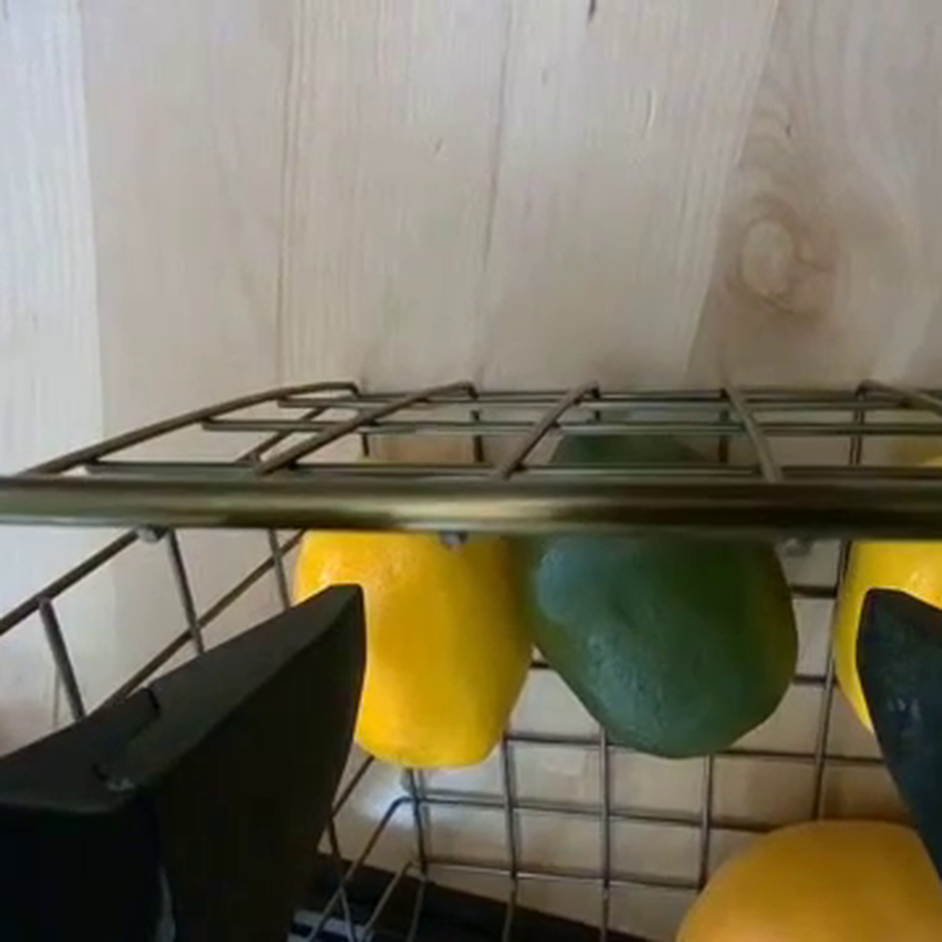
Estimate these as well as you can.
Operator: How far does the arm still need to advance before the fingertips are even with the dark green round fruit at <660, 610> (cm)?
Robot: 4.5
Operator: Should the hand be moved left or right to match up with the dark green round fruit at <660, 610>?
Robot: right
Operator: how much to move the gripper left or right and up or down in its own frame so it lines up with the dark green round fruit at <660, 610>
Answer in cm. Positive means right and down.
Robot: (1.8, 2.2)
